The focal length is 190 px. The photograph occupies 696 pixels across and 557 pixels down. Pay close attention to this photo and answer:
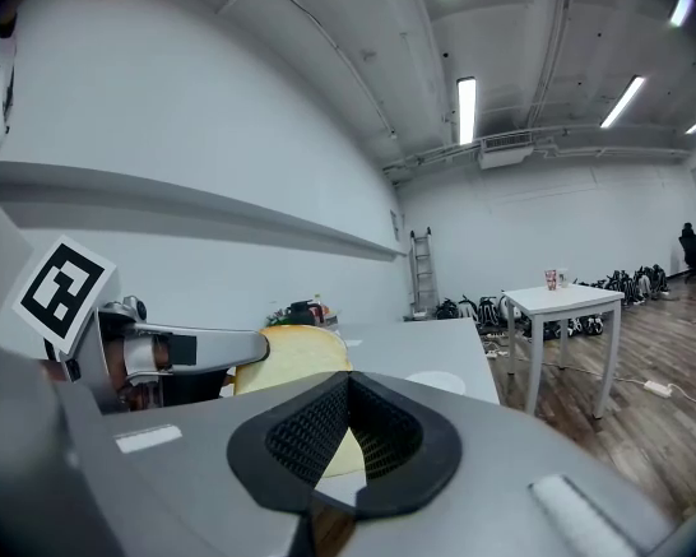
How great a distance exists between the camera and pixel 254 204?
842 mm

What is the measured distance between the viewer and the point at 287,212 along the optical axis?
40.68 inches

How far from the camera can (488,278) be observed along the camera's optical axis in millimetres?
2952

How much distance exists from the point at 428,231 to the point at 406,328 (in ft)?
9.954

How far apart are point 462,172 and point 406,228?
63.56 inches

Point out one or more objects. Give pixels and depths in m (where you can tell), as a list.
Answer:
- plate (435, 383)
- bread (293, 362): 0.157 m

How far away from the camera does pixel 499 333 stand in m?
2.190

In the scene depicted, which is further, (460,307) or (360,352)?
(460,307)

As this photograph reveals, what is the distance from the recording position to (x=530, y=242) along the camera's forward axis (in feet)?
8.386

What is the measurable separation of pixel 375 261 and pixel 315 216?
1.337 meters

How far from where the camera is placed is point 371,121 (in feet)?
6.765

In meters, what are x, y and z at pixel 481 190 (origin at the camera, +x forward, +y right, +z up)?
(2.966, 2.502, 1.635)

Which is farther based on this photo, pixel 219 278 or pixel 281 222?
pixel 281 222

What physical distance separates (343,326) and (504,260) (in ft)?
10.686

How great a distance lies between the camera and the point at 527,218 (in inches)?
101.22

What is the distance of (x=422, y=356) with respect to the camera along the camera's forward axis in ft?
1.953

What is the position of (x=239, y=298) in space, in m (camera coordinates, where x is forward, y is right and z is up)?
(0.867, -0.529, -0.102)

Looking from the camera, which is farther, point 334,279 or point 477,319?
point 477,319
